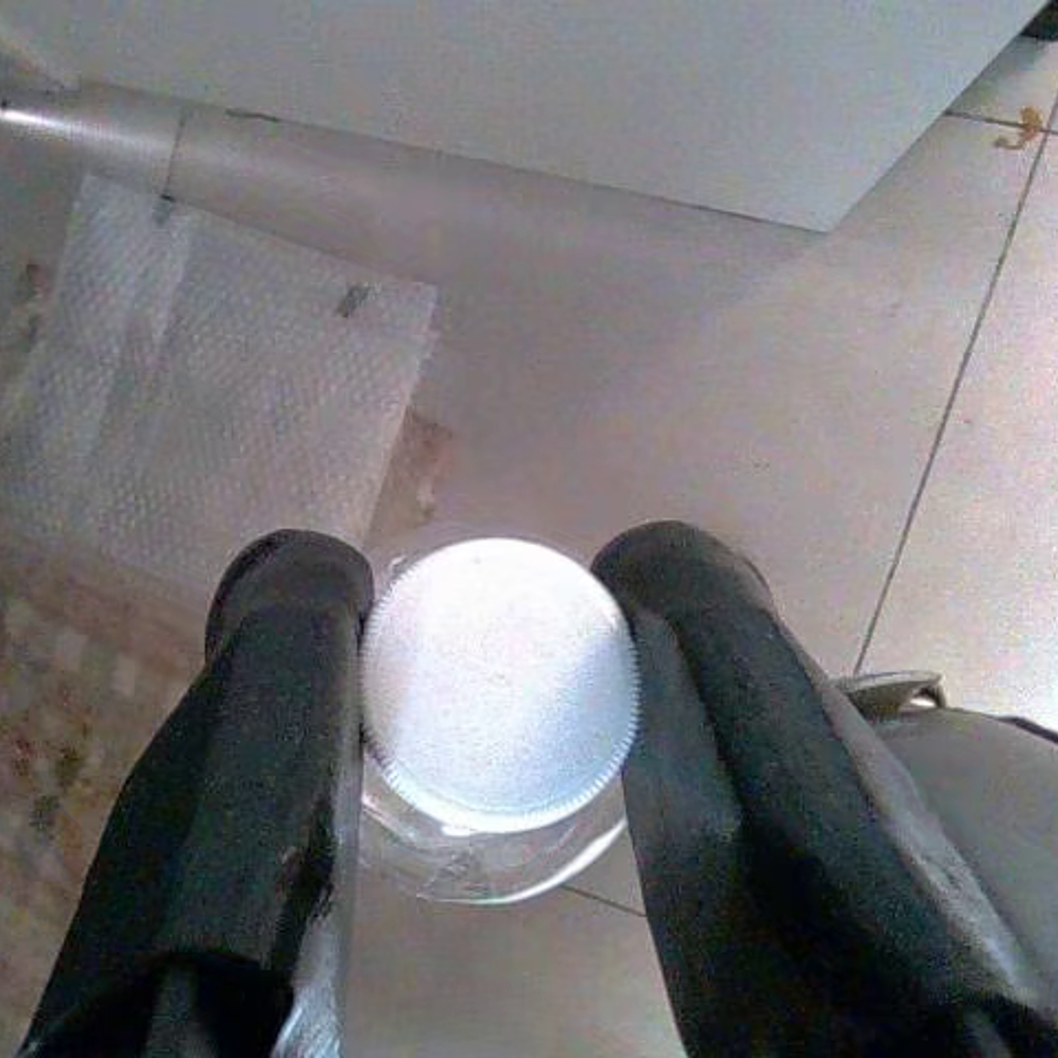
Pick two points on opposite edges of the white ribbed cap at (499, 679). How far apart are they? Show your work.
Real size ~ 2.8 cm
Edges: (499, 538), (499, 832)
Size in pixels = 832 - 538 = 294 px
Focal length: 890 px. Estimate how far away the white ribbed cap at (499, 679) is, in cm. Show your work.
Depth = focal length * real size / size in pixels = 890 * 2.8 / 294 = 8.5 cm
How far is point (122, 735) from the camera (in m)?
0.753
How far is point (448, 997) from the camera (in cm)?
69.1
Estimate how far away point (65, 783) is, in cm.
76.8
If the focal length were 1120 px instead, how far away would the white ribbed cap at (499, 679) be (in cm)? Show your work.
Depth = focal length * real size / size in pixels = 1120 * 2.8 / 294 = 10.7 cm
